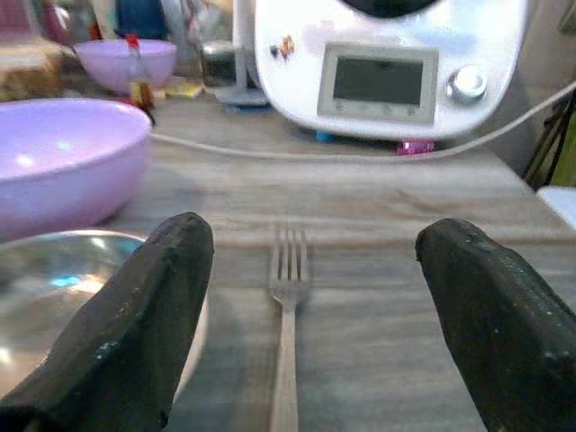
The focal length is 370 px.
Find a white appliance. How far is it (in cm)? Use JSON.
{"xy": [345, 69], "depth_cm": 39.1}
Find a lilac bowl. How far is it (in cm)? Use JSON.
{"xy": [67, 177], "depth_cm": 19.1}
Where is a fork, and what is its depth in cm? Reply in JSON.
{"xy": [289, 269], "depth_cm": 21.0}
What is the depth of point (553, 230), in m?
0.26
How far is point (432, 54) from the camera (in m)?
0.38
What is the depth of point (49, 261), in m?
0.18
